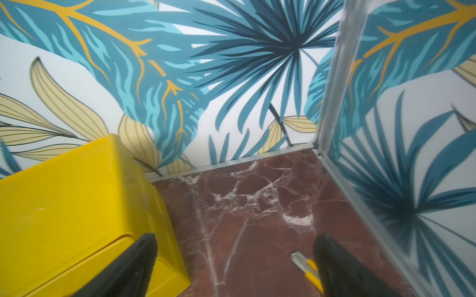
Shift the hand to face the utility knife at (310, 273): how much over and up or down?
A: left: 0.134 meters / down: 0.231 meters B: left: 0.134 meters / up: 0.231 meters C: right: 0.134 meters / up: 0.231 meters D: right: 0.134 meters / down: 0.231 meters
D: right: 0.134 meters / down: 0.231 meters
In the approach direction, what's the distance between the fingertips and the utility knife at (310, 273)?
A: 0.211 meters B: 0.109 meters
B: 0.109 meters
